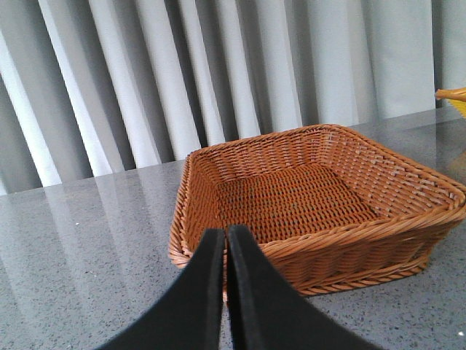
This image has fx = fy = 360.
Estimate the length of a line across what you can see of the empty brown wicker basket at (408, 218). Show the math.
Actual span ≈ 27.4 cm
Edges: (181, 179), (442, 238)
Span in the image = √((442 − 181)² + (238 − 179)²) = 268 px
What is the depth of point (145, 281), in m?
0.36
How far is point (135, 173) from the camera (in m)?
0.74
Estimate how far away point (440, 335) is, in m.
0.24
